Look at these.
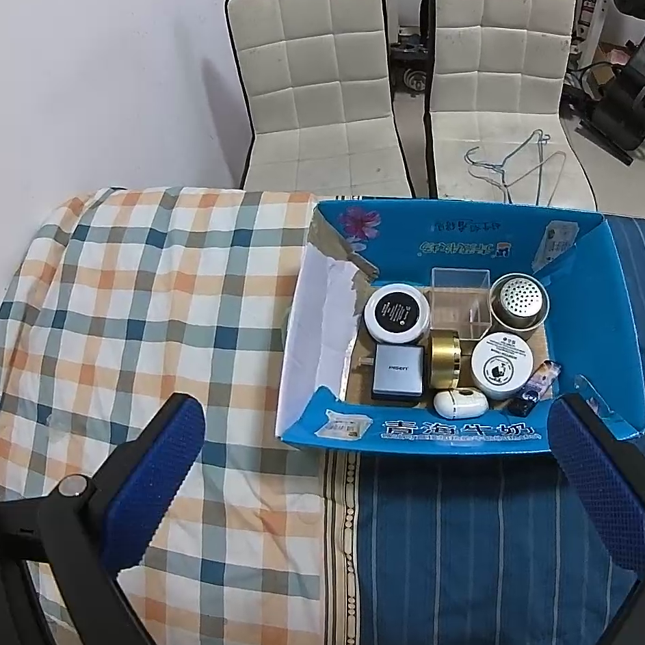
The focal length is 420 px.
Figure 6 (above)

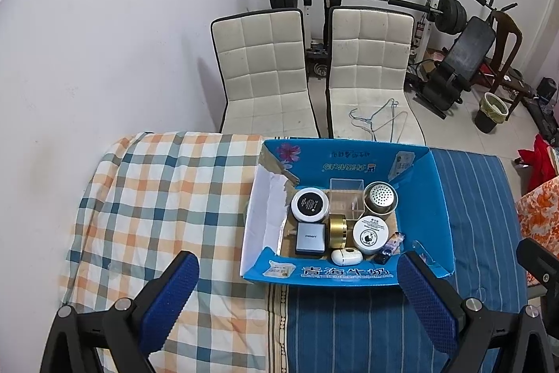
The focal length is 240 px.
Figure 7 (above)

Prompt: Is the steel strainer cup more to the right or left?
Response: right

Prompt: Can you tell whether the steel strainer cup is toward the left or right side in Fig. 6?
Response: right

